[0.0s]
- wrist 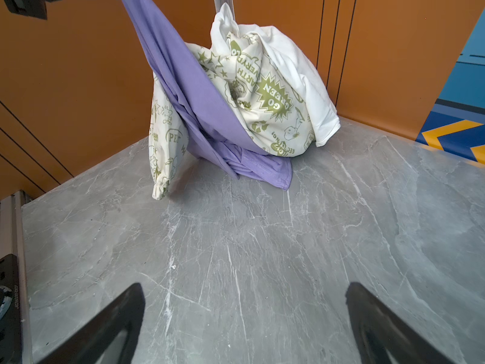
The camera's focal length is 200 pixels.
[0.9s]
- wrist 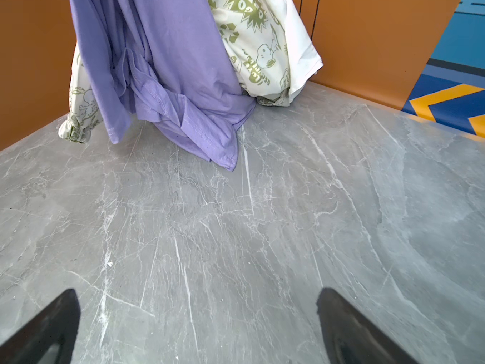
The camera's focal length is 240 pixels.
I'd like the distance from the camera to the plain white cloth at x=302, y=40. 37.6 centimeters
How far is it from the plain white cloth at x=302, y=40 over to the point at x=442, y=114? 29.2 centimeters
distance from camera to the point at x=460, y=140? 44.3 centimeters
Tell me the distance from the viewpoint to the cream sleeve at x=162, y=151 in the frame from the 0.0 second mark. 33.4 centimeters
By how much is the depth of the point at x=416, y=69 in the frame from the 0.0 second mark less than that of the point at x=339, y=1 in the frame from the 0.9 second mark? 6.4 centimeters
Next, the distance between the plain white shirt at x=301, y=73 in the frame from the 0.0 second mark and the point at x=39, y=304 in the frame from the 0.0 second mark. 54.5 centimeters
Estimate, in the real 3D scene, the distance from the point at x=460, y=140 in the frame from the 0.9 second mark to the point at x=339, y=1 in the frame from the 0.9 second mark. 29.4 centimeters
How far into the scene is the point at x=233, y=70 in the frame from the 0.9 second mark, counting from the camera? 36.8 centimeters
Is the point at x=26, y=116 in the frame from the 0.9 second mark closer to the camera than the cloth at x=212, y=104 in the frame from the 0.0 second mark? no
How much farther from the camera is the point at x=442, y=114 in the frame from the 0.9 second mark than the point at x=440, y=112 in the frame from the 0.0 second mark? 8.2 centimeters
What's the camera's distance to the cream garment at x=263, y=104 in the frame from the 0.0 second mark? 33.6 centimeters
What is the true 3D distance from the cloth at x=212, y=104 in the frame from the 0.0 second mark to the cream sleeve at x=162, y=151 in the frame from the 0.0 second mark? 10.8 centimeters
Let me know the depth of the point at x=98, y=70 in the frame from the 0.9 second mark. 25.2 centimeters
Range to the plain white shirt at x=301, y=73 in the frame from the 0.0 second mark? 34.0 centimeters
